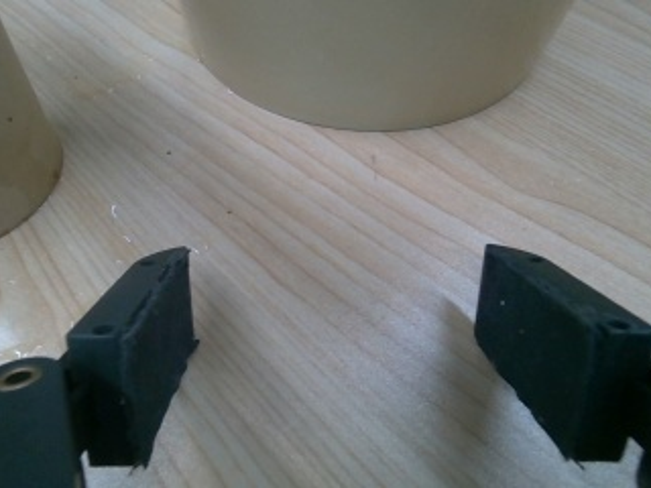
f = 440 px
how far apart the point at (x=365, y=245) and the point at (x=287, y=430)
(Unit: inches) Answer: 2.0 in.
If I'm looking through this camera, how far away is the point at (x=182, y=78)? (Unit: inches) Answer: 5.8 in.
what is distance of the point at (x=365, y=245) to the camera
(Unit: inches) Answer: 4.7 in.
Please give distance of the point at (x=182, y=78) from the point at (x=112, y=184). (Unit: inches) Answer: 1.9 in.
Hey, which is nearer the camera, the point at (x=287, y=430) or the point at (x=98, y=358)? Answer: The point at (x=98, y=358).
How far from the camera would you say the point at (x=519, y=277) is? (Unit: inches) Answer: 3.1 in.
